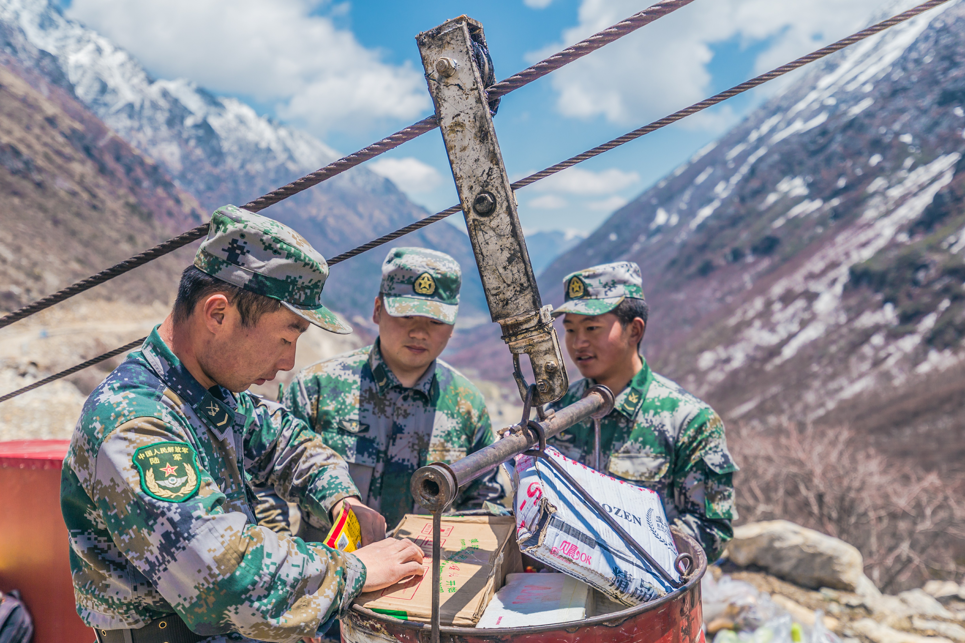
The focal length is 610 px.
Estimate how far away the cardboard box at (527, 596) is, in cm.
163.5
